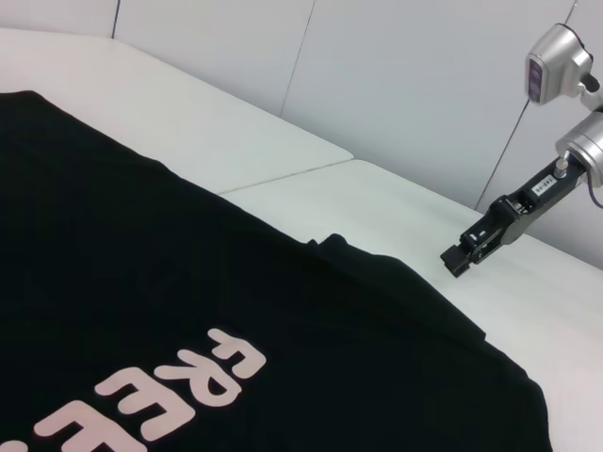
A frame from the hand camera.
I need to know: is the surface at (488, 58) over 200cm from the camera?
nope
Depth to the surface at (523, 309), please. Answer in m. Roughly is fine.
0.59m
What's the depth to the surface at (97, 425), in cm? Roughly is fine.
29cm
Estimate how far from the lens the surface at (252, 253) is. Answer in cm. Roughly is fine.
50cm
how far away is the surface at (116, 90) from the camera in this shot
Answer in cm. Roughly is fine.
80cm
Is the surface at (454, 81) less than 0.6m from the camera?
nope
